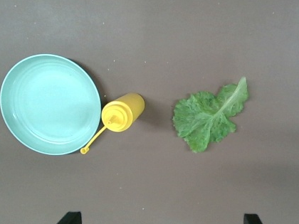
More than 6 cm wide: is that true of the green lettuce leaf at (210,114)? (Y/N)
Y

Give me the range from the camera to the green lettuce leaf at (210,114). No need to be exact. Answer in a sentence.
The range from the camera to the green lettuce leaf at (210,114) is 53 cm.

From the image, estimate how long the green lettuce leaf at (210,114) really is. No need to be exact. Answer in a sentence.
The longest side of the green lettuce leaf at (210,114) is approximately 16 cm.

